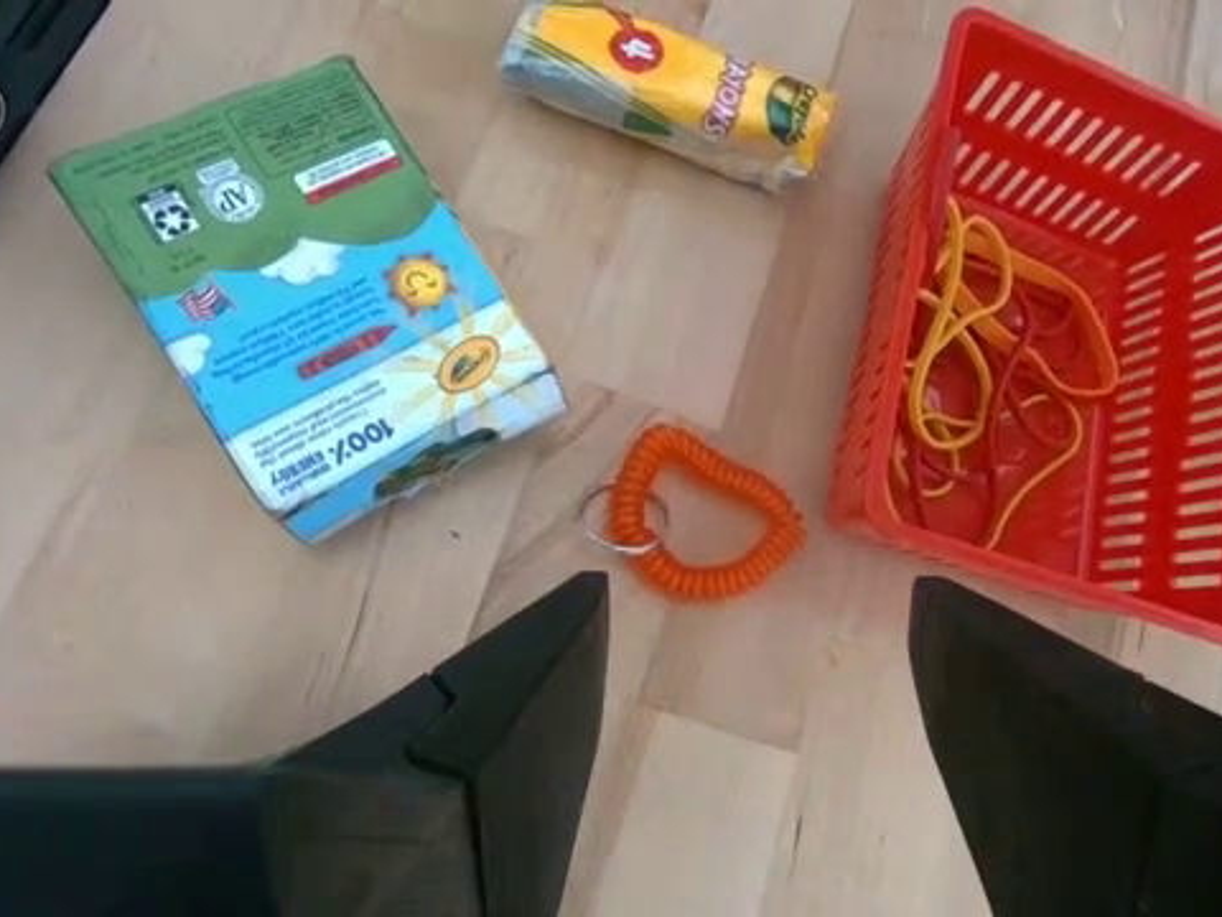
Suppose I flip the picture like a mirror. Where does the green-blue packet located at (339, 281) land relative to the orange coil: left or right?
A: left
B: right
B
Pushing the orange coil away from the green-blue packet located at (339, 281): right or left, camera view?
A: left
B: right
B
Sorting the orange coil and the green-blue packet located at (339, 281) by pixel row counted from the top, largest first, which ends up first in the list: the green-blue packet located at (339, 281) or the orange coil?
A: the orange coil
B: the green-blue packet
A
